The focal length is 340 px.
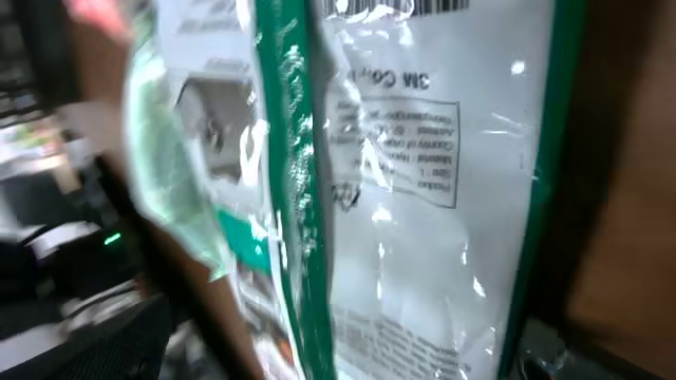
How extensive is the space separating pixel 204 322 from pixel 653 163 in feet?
1.064

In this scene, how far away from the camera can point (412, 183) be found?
0.254 feet

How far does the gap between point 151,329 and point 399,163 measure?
74mm

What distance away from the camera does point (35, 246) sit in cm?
30.8

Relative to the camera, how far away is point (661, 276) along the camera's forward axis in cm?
6.5

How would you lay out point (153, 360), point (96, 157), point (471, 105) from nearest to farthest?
point (471, 105) < point (153, 360) < point (96, 157)

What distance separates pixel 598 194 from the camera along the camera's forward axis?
6.8 cm

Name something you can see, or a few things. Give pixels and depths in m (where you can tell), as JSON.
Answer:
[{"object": "package", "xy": [424, 190], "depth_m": 0.077}, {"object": "barcode", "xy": [391, 7]}]

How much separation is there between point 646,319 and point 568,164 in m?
0.035

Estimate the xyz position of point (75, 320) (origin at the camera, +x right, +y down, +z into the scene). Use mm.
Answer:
(-235, 119, 307)

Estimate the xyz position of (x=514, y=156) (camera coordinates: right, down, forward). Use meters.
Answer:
(0.035, -0.006, 0.066)

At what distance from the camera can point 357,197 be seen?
0.089m

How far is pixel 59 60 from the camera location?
1.223 feet

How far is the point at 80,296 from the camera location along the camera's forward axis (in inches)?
12.08

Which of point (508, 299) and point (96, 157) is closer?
point (508, 299)

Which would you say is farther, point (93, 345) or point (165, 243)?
point (165, 243)

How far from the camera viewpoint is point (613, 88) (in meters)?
0.061

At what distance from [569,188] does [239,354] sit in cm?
26.2
